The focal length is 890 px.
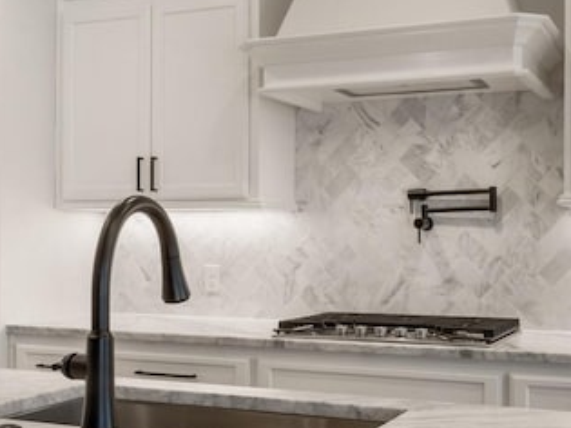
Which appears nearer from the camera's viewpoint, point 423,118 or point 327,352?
point 327,352

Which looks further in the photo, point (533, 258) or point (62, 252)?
point (62, 252)

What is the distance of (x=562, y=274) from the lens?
333 cm

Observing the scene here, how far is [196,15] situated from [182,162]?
0.59m

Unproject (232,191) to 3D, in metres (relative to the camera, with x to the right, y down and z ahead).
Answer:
(-0.21, -0.09, 3.52)

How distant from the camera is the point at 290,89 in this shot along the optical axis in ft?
10.6

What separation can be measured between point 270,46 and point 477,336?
125 centimetres

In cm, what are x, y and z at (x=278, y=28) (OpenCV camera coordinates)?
(-3, -75, 364)

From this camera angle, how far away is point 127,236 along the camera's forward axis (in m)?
4.14

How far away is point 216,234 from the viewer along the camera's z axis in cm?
394

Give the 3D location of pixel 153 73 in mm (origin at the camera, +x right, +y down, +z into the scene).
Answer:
(-543, -576, 3682)

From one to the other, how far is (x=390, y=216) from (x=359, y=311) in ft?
1.34

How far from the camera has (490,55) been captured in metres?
2.92

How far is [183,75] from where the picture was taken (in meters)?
3.62

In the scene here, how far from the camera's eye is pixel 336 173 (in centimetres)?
372

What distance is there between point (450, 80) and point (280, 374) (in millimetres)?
1177

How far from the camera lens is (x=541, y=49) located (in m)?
3.03

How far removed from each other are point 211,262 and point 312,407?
2.32 m

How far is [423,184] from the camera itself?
3569mm

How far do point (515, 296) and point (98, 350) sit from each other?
238 centimetres
